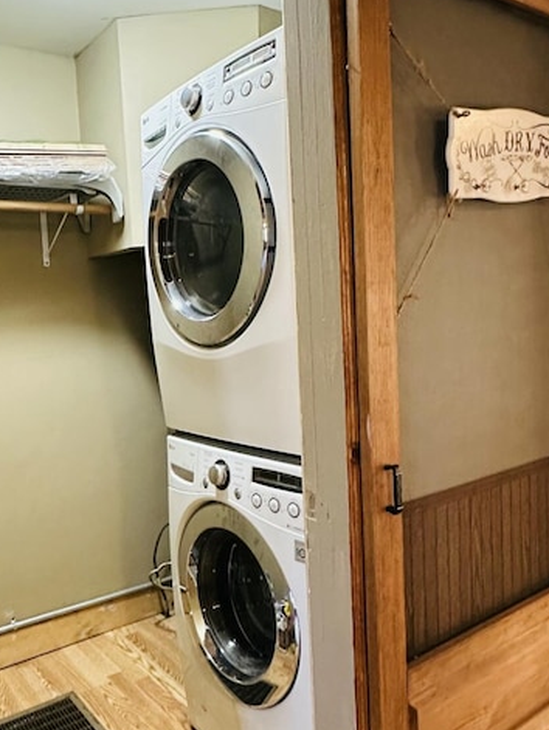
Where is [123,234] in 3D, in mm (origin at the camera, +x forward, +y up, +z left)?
(2257, 491, 578)

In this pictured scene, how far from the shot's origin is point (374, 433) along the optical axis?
1.16 m

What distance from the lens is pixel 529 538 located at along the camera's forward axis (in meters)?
1.63

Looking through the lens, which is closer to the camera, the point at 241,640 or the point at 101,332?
the point at 241,640

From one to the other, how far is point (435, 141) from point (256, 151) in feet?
1.26

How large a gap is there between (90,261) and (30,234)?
0.27 m

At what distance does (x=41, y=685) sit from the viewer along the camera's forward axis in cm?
221

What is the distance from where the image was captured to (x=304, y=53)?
46.3 inches

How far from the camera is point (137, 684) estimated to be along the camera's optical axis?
2231 millimetres

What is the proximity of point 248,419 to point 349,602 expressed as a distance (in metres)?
0.51

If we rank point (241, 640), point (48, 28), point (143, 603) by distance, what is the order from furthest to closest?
1. point (143, 603)
2. point (48, 28)
3. point (241, 640)

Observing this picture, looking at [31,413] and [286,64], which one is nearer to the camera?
[286,64]

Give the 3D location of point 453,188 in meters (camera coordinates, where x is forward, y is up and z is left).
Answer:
(1.33, 0.36, -0.36)

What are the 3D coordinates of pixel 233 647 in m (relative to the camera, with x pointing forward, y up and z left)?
(1.79, -0.82, 0.13)

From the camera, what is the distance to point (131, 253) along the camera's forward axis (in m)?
2.50

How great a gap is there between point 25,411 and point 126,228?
842 millimetres

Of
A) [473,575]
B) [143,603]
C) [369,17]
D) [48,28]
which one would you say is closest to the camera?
[369,17]

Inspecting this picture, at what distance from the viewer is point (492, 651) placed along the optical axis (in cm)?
144

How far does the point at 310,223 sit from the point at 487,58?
62cm

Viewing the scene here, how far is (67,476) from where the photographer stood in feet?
8.17

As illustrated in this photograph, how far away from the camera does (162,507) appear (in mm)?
2779

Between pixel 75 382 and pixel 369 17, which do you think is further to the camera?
pixel 75 382

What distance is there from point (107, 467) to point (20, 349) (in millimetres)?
640
